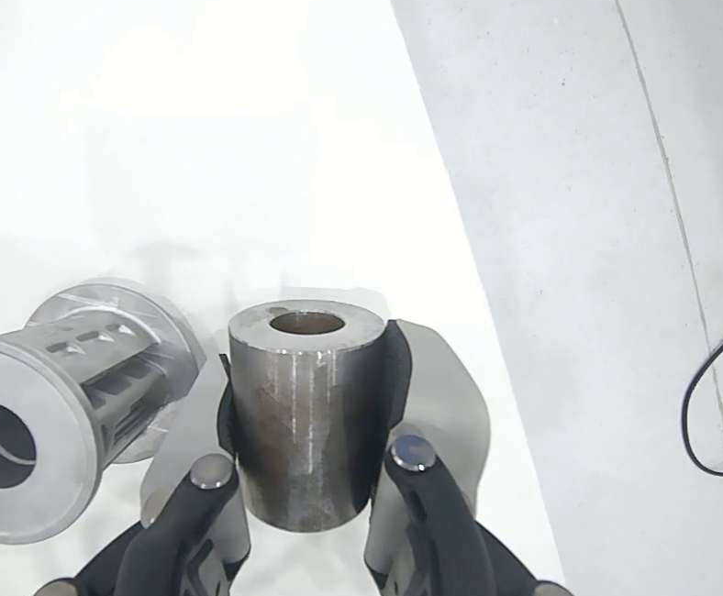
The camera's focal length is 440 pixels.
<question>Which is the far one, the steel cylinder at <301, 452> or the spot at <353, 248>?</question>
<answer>spot at <353, 248></answer>
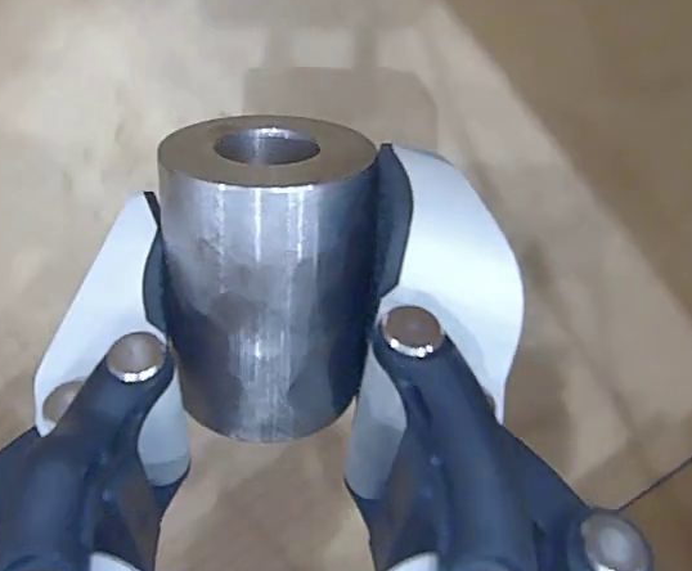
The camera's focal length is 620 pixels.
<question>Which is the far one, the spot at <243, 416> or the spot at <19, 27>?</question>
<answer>spot at <19, 27></answer>
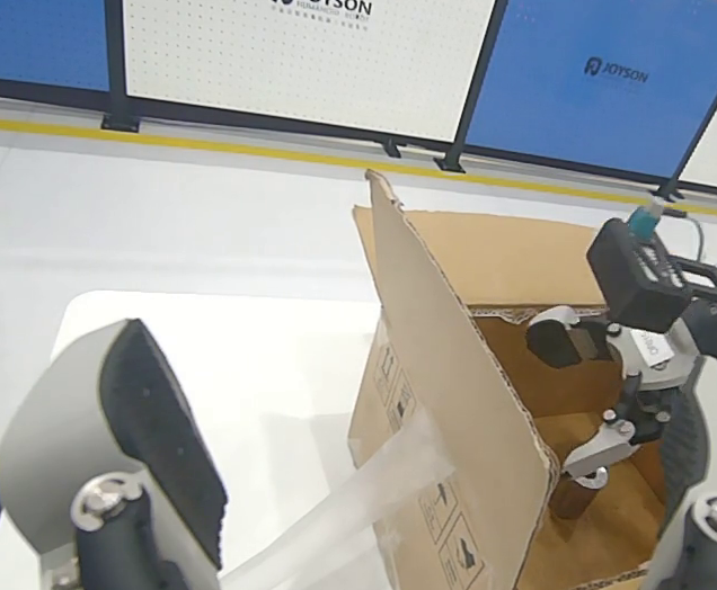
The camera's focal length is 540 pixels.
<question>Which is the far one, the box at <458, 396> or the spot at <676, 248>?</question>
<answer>spot at <676, 248></answer>
